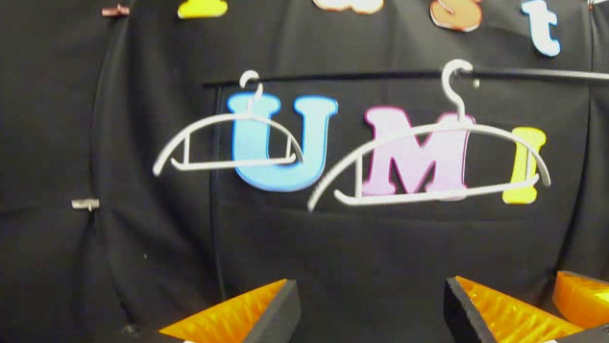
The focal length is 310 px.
In this image, the depth of the spot at pixel (x=408, y=277) is roughly 85.5 centimetres.
The rail at (x=584, y=77) and the spot at pixel (x=558, y=261) are 103.0 centimetres apart.
The estimated depth of the spot at pixel (x=195, y=121) from the camera is 90.4 centimetres.
The range from the camera to the rail at (x=584, y=77) is 21.3 centimetres.
The distance from the spot at pixel (x=471, y=237) to the spot at pixel (x=195, y=121) is 94.3 centimetres.
The segment joining the spot at pixel (x=409, y=61) and the spot at pixel (x=280, y=115) has a length of 42.2 centimetres.
